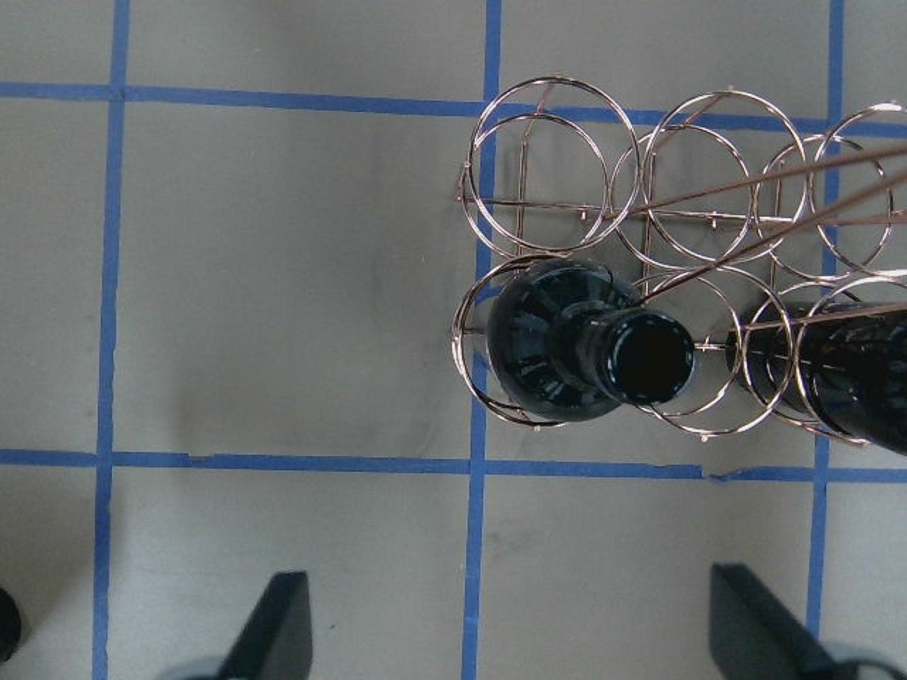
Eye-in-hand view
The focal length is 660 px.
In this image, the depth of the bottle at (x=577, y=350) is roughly 22.0 cm.
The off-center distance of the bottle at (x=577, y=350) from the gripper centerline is 2.8 cm right.
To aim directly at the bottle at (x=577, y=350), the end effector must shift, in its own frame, up.
